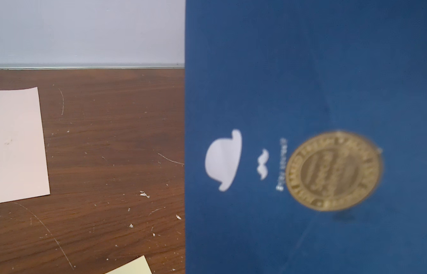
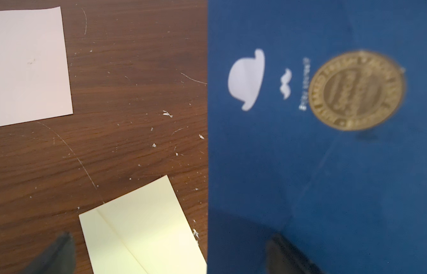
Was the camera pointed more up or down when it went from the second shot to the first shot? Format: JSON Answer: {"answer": "up"}
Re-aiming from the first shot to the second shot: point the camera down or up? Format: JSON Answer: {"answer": "down"}
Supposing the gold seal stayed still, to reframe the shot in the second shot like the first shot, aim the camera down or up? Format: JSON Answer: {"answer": "up"}
